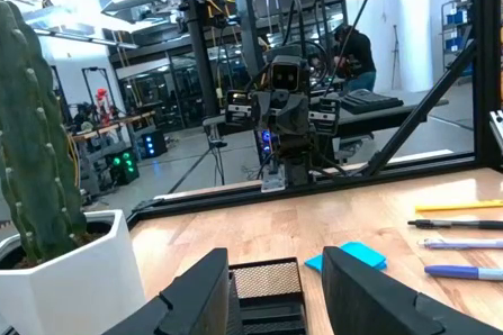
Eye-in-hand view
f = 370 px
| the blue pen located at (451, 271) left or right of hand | Right |
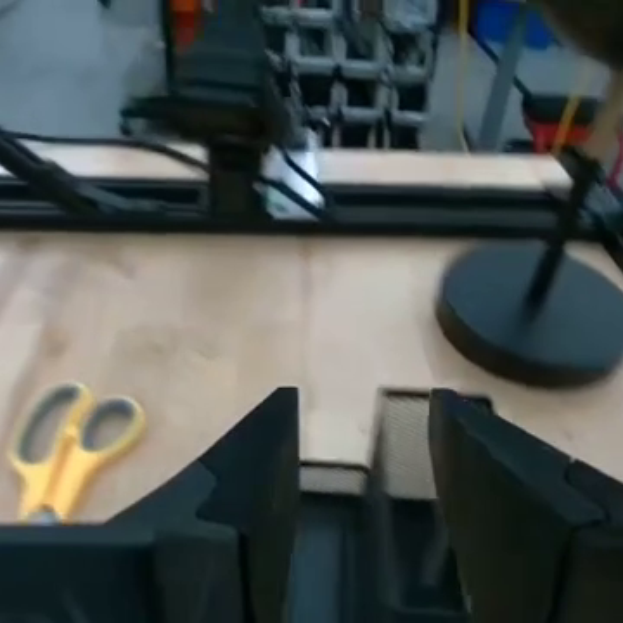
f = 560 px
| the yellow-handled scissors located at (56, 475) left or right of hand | Left |
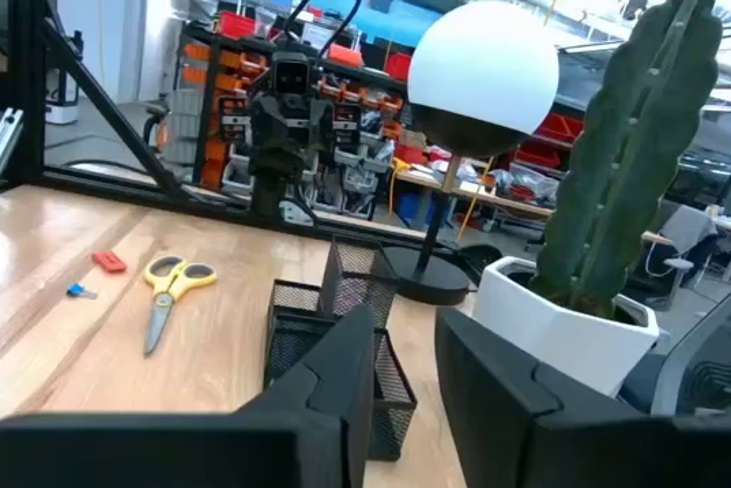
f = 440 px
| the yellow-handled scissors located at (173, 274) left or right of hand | Left |
